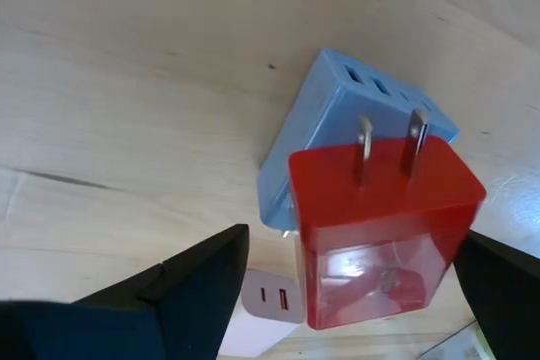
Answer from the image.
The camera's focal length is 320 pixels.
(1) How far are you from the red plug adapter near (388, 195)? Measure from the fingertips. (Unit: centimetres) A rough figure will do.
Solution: 4
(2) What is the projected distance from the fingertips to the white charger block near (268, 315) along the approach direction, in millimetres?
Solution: 38
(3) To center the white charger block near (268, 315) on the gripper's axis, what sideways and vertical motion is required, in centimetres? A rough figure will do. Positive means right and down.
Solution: -4, 7
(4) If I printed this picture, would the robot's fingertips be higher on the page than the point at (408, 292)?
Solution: Yes
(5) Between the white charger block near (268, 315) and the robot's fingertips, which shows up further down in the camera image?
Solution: The white charger block near (268, 315)
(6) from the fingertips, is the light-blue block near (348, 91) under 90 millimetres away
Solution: Yes
